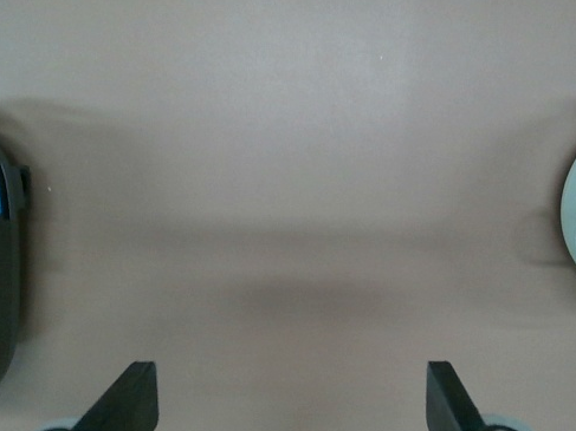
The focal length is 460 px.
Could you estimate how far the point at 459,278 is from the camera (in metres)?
0.573

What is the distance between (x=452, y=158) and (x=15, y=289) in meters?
0.546

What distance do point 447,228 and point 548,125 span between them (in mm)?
175

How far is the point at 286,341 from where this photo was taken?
603 mm

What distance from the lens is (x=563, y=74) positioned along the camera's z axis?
20.51 inches

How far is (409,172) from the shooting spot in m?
0.554

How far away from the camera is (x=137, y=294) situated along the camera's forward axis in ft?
1.983

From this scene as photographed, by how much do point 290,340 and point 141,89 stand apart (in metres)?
0.365

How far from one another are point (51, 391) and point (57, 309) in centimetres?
11.4

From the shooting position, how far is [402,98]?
53.9cm

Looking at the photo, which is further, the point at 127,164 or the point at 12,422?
the point at 12,422

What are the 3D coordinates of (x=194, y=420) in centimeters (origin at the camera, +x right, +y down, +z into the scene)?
(-12.3, 27.4, 63.0)

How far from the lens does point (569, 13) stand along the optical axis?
50.8cm

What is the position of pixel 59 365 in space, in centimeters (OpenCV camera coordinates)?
(-29.8, 19.6, 62.8)

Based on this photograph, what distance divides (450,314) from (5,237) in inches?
21.08

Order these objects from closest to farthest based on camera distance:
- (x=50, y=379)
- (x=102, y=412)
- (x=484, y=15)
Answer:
(x=102, y=412) < (x=484, y=15) < (x=50, y=379)

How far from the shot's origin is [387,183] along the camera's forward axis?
0.558 metres

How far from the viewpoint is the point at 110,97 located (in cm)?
56.2

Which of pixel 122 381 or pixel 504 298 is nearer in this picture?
pixel 122 381

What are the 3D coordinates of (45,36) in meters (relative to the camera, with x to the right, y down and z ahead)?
(-0.286, -0.214, 0.554)

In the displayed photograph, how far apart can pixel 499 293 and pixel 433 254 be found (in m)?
0.102

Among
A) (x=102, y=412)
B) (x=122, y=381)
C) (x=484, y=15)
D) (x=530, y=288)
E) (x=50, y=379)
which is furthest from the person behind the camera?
(x=50, y=379)

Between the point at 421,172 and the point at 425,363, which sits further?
the point at 425,363
